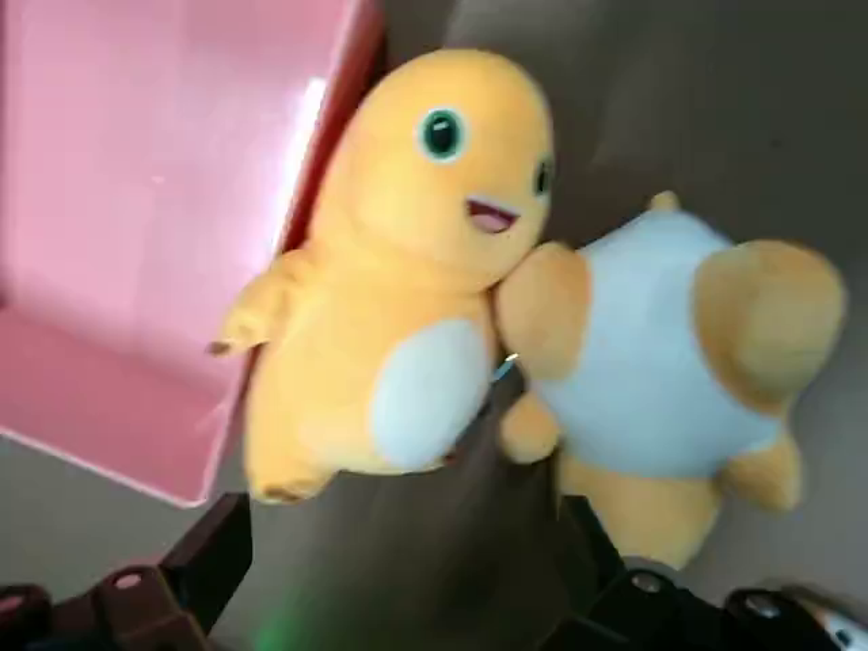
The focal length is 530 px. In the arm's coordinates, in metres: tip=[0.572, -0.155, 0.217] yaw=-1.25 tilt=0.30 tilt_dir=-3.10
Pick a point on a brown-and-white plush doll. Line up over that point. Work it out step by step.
Brown-and-white plush doll: pixel (665, 368)
Going straight down, the gripper lands at: (441, 346)
Offset right in the picture ≈ 0.106 m
Offset up in the picture ≈ -0.008 m
Picture right, in the arm's axes = (cos(yaw), sin(yaw)) = (cos(-1.25), sin(-1.25)) = (0.315, -0.949)
Picture up, in the arm's axes = (-sin(yaw), cos(yaw)) = (0.949, 0.315)
Move = offset right × picture right + offset up × picture up = 0.106 × (0.315, -0.949) + (-0.008) × (0.949, 0.315) = (0.026, -0.103) m
Goal = tip + move = (0.572, -0.155) + (0.026, -0.103) = (0.598, -0.258) m
Length of the move = √(0.026² + (-0.103)²) = 0.106 m
Lined up to begin with (within 0.02 m)? 0.106 ≥ 0.02, so no
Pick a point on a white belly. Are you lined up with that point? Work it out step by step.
White belly: pixel (431, 396)
Going straight down, the gripper lands at: (441, 346)
Offset right in the picture ≈ -0.004 m
Offset up in the picture ≈ -0.025 m
Picture right, in the arm's axes = (cos(yaw), sin(yaw)) = (cos(-1.25), sin(-1.25)) = (0.315, -0.949)
Picture up, in the arm's axes = (-sin(yaw), cos(yaw)) = (0.949, 0.315)
Move = offset right × picture right + offset up × picture up = -0.004 × (0.315, -0.949) + (-0.025) × (0.949, 0.315) = (-0.025, -0.004) m
Goal = tip + move = (0.572, -0.155) + (-0.025, -0.004) = (0.547, -0.159) m
Length of the move = √((-0.025)² + (-0.004)²) = 0.025 m
Lined up (within 0.02 m)? 0.025 ≥ 0.02, so no
